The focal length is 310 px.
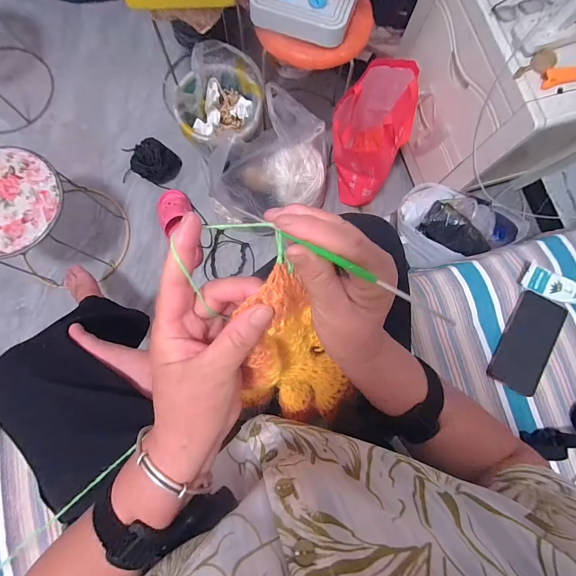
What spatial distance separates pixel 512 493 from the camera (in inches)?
9.19

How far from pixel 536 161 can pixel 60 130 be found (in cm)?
173.4

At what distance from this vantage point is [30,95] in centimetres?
120.4

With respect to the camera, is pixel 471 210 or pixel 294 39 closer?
pixel 294 39

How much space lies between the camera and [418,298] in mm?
527

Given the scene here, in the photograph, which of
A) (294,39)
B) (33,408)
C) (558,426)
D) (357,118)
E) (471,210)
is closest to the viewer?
(33,408)

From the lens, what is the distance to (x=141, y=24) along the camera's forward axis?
1.300m

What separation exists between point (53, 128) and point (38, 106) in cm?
11.9

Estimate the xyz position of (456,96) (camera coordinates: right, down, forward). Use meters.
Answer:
(0.462, -0.526, 0.846)

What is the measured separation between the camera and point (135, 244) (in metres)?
1.051

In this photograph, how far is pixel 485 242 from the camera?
829 mm

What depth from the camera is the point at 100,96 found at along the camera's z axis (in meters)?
1.207

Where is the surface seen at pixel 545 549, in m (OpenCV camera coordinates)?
(0.134, 0.136, 0.160)

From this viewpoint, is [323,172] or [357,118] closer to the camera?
[323,172]

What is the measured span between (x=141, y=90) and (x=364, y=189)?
0.965 m

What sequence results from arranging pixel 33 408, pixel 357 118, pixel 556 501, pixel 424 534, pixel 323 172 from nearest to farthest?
pixel 424 534, pixel 556 501, pixel 33 408, pixel 323 172, pixel 357 118

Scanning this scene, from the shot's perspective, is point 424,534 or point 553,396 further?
point 553,396

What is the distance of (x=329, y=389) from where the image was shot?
0.308 meters

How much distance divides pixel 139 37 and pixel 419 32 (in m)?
1.115

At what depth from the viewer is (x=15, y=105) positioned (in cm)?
118.4

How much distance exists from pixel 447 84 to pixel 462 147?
18.3 centimetres

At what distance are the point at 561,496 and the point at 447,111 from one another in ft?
3.195

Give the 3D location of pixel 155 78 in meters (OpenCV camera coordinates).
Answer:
(-0.527, -0.832, 1.225)
